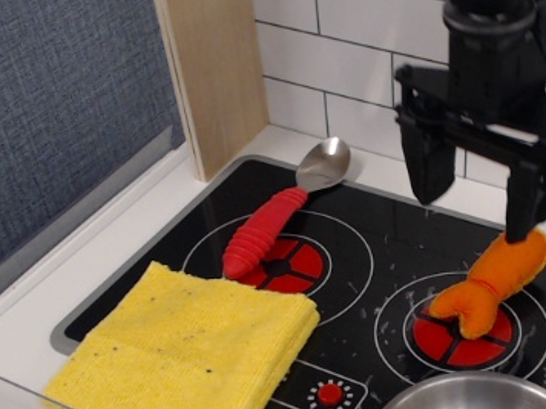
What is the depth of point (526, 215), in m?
0.44
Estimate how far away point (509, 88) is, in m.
0.42
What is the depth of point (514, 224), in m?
0.45
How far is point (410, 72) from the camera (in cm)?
45.5
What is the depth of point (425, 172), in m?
0.47
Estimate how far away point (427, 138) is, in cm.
46.1
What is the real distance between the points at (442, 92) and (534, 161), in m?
0.06
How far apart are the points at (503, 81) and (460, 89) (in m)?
0.02
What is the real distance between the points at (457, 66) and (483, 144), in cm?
4.2
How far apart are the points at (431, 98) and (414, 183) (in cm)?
5.1
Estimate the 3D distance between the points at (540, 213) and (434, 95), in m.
0.08
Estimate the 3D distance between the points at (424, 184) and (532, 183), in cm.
7.1
